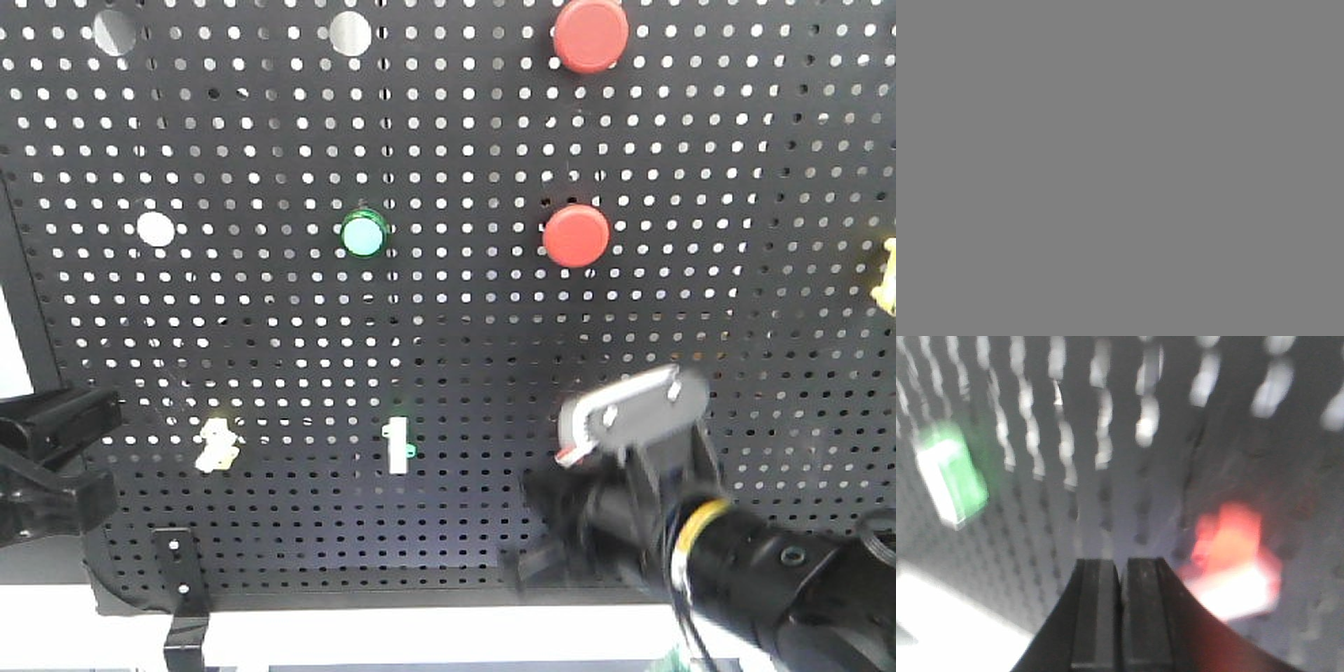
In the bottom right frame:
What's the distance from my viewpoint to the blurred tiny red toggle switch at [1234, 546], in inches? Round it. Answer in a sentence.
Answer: That's 5 inches.
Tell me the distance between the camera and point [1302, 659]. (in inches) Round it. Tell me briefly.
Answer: About 6 inches.
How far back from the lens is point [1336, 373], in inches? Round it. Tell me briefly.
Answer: 3 inches or so.
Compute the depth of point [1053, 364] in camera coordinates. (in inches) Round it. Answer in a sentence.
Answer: I'd say 5 inches.
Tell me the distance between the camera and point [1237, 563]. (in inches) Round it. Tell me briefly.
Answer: About 5 inches.
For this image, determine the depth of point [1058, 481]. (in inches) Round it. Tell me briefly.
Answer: 6 inches, roughly.
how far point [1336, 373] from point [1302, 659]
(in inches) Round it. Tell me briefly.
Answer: Close to 4 inches.
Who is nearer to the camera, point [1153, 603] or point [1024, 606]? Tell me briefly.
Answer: Closer: point [1153, 603]
